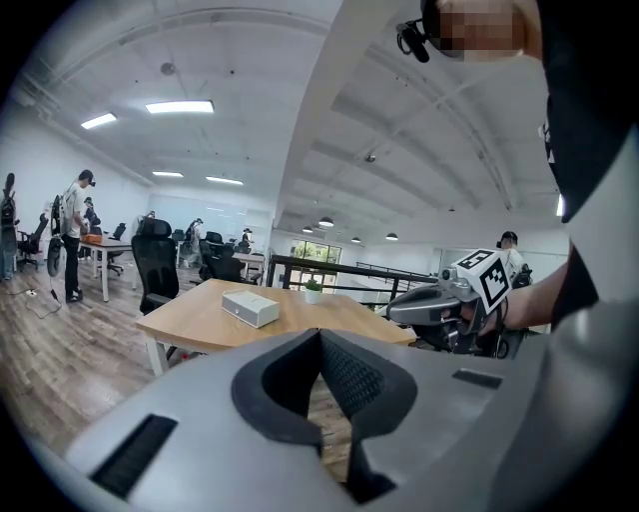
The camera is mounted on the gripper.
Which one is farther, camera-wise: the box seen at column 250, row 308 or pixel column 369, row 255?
pixel column 369, row 255
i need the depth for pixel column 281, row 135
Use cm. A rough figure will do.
325cm
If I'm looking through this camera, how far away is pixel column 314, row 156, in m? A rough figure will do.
3.96m
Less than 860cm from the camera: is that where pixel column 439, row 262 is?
yes
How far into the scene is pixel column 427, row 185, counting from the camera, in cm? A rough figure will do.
417cm
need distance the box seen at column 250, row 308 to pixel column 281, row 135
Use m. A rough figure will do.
4.36m
